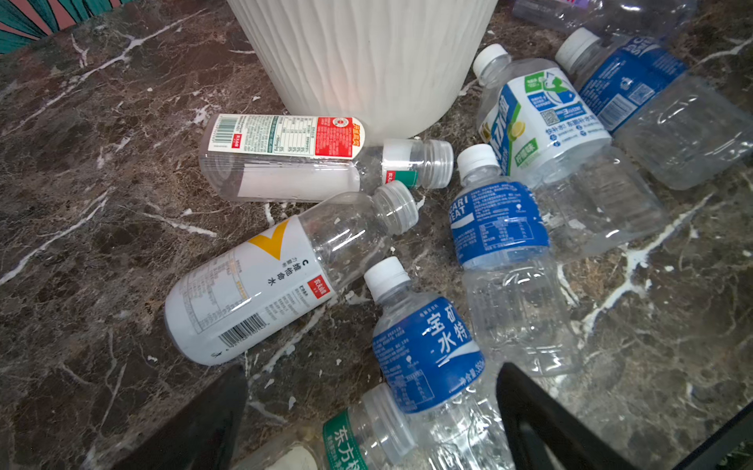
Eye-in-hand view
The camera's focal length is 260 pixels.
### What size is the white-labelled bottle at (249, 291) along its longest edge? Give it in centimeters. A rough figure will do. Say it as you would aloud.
eighteen centimetres

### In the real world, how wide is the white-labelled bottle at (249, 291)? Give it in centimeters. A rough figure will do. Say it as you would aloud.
six centimetres

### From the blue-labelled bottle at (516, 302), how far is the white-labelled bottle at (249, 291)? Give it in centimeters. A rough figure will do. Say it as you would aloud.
seventeen centimetres

